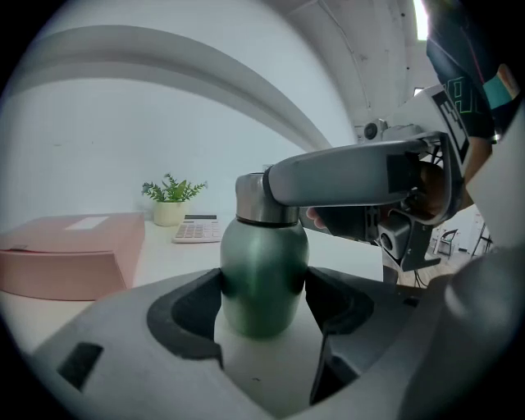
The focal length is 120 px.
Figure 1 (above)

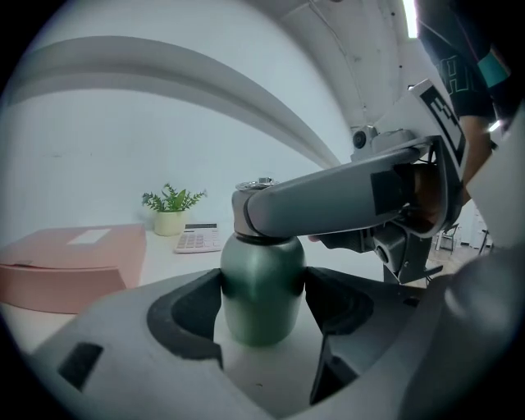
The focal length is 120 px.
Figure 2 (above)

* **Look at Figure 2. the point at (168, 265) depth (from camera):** 0.190 meters
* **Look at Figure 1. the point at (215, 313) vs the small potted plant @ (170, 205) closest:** the point at (215, 313)
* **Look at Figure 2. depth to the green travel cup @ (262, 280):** 0.065 meters
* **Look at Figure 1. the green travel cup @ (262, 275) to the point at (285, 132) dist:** 1.014 meters
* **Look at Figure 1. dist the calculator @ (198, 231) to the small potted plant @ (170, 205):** 0.158 meters
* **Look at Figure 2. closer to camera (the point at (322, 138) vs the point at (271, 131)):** the point at (271, 131)
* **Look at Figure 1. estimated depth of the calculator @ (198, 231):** 0.292 meters
